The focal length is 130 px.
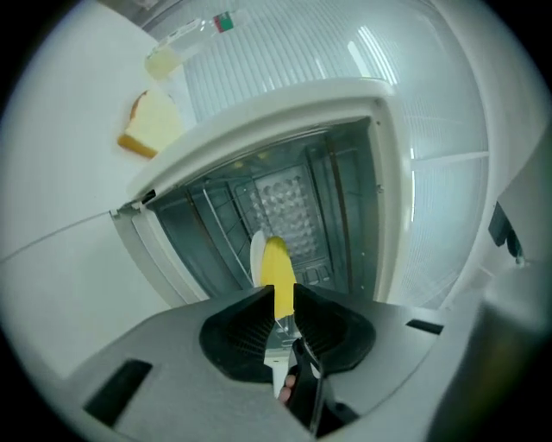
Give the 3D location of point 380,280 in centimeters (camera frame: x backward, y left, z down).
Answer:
(-12.1, -11.7, 6.8)

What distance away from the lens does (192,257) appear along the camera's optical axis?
0.520 feet

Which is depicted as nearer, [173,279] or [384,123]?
[384,123]

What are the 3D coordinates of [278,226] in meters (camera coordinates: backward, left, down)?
(-0.355, 0.003, 0.015)

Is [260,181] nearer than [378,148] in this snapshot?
No

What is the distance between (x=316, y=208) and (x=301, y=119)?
0.884ft

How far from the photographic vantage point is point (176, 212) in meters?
0.140

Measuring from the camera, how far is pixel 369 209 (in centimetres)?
11.4

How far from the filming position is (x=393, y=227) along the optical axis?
0.093m

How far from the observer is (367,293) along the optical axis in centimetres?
15.7

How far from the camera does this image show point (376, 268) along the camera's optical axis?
0.409ft

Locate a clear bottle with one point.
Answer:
(185, 44)

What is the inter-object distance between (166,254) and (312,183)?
29.8 cm

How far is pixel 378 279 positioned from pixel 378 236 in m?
0.058

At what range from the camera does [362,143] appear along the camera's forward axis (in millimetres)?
91

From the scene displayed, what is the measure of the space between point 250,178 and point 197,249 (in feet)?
0.666

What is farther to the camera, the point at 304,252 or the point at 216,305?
the point at 304,252

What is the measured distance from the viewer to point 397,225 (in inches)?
3.56
